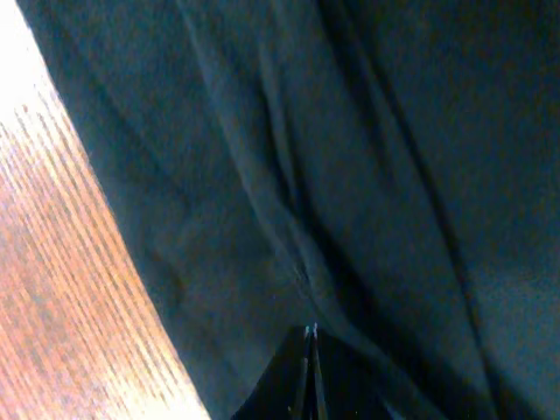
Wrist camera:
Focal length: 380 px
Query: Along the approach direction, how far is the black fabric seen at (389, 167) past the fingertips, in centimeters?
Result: 2.7
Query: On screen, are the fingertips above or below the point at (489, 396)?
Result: above
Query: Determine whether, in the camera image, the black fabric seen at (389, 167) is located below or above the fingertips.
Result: above
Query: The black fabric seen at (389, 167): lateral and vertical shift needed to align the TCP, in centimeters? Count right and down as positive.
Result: (2.2, -3.8)
